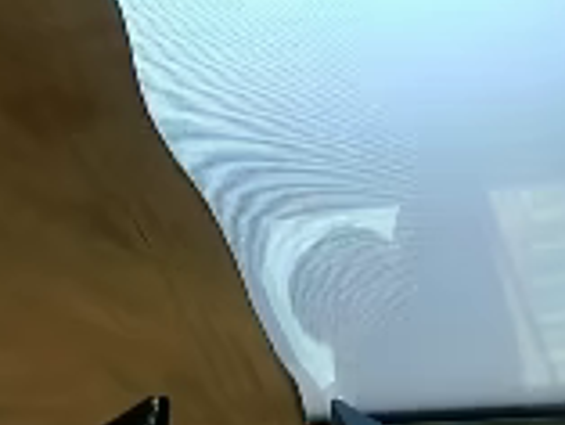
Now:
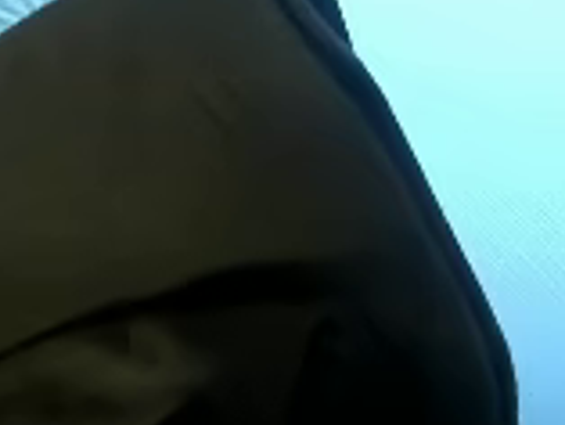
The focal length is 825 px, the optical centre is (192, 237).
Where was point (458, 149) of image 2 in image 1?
out of view
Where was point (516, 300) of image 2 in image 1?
out of view
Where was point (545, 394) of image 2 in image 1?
out of view
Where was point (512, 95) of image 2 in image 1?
out of view
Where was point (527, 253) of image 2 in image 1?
out of view
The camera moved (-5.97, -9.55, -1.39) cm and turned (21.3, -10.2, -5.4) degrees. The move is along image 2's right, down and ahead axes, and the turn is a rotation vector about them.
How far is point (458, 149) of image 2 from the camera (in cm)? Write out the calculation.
Same point in image 1: out of view, so can't triangulate
Estimated depth: about 18.7 cm
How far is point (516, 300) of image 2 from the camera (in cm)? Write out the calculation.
Same point in image 1: out of view, so can't triangulate
Estimated depth: about 19.7 cm
